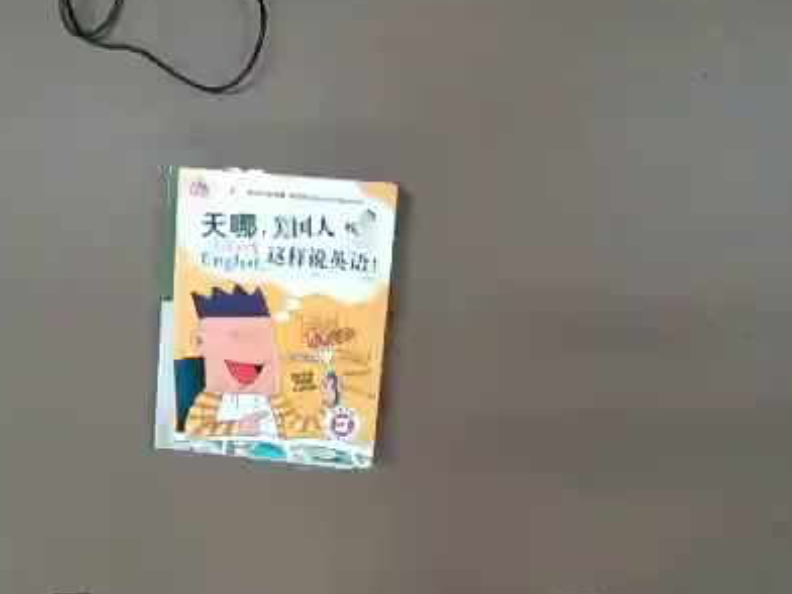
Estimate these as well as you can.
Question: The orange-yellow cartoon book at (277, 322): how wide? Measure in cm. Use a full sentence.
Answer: The real width of the orange-yellow cartoon book at (277, 322) is roughly 18.7 centimeters.

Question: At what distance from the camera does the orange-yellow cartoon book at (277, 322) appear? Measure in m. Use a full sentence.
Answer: The orange-yellow cartoon book at (277, 322) sits 0.648 meters from the camera.

